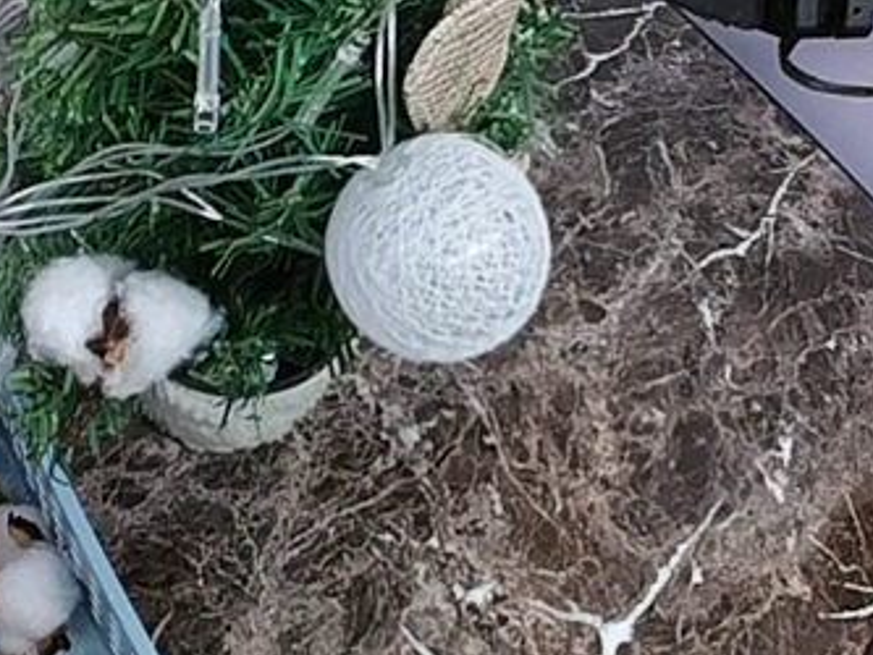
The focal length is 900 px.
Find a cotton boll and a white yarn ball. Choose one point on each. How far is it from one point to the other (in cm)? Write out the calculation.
Cotton boll: pixel (116, 320), depth ~ 20.7 cm
White yarn ball: pixel (439, 244), depth ~ 18.6 cm
Difference across the image ~ 8.5 cm
Depth difference = 20.7 - 18.6 = 2.1 cm
Distance = sqrt(difference across the image**2 + depth difference**2) = sqrt(8.5**2 + 2.1**2) = 8.8 cm
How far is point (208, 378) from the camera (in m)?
0.227
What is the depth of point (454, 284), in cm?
19.0
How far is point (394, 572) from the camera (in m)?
0.372
